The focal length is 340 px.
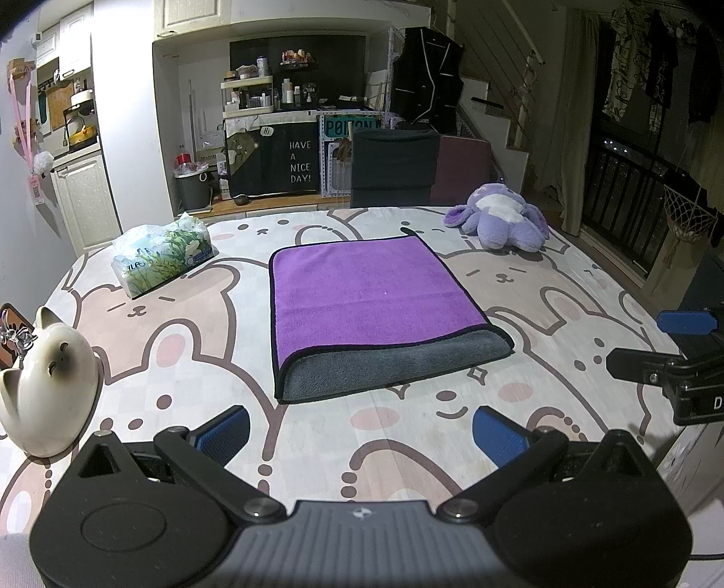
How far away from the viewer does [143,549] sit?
0.040 m

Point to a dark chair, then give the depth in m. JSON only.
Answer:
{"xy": [394, 167], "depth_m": 1.279}

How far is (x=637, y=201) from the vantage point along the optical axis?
6.360 ft

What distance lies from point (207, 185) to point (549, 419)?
236.0 cm

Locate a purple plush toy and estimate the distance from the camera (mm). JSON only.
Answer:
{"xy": [502, 219], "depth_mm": 607}

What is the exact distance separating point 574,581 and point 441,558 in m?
0.023

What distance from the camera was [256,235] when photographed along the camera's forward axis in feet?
2.093

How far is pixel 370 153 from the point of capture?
47.38 inches

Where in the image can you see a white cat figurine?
(44,380)

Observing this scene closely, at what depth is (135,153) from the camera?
5.157 ft

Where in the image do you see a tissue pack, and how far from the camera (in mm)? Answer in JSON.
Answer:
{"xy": [164, 254], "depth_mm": 482}

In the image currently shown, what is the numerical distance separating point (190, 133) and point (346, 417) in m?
2.524

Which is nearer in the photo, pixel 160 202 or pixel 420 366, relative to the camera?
pixel 420 366

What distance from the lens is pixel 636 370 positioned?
0.145 m

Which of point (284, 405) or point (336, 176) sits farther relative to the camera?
point (336, 176)

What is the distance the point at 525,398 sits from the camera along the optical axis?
36.4cm

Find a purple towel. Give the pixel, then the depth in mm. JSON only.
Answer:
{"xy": [370, 288], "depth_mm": 507}

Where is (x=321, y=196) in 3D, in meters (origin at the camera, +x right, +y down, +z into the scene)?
(-0.272, -0.919, 2.177)

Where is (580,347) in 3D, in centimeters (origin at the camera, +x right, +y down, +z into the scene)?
(33.0, 2.5, 43.2)

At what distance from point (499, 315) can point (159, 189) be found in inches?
86.64

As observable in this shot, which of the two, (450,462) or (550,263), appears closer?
(450,462)

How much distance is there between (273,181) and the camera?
2.060 meters
